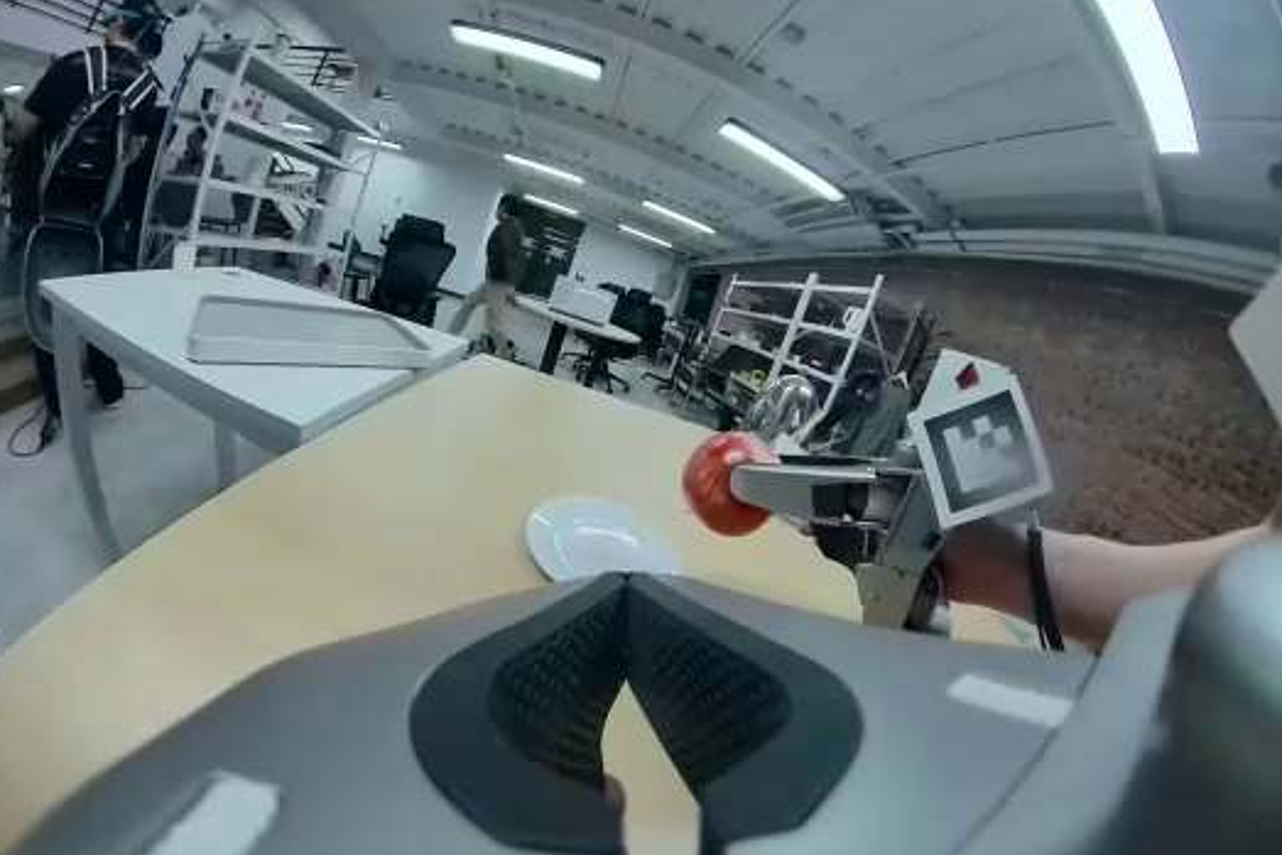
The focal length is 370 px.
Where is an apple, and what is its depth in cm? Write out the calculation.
Pixel: (724, 483)
Endpoints: (721, 535), (734, 430)
Apparent size = √((734 − 721)² + (535 − 430)²) = 106 px
True size ≈ 7.9 cm
Depth = focal length × true size ÷ apparent size = 370 × 7.9 ÷ 106 = 27.6 cm
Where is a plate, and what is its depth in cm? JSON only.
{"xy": [594, 537], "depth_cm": 34.4}
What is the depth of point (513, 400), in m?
0.643
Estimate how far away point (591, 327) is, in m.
2.478
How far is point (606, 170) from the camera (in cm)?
477.0
